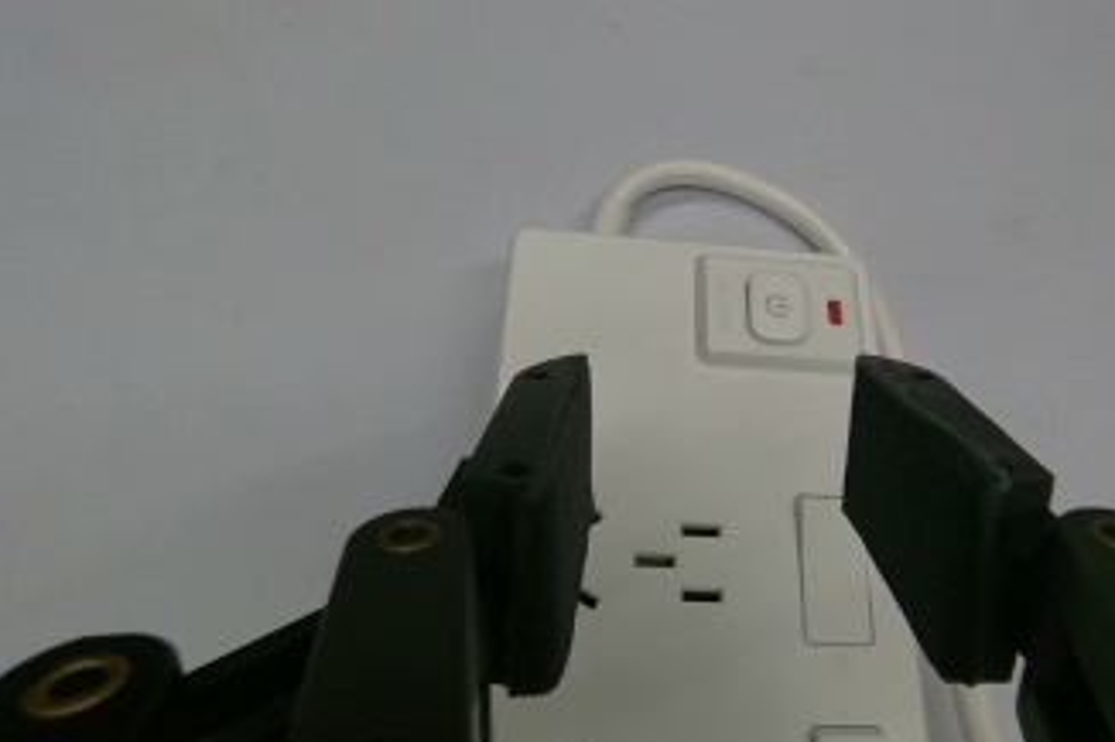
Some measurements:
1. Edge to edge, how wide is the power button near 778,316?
~0.5 inches
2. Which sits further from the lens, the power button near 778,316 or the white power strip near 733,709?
the power button
